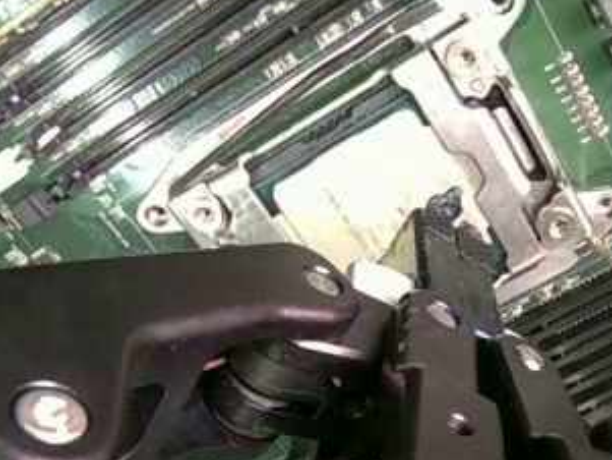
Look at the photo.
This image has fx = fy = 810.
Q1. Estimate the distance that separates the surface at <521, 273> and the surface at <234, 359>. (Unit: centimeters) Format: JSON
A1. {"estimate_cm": 10.6}

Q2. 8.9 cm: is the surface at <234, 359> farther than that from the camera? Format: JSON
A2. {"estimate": true}

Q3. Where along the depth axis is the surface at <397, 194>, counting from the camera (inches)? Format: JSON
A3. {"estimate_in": 7.3}

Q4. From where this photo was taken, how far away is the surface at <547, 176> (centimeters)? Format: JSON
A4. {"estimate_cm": 18.6}

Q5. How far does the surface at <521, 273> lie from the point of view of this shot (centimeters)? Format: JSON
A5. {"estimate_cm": 19.7}

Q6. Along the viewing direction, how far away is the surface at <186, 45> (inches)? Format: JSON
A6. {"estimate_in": 7.1}

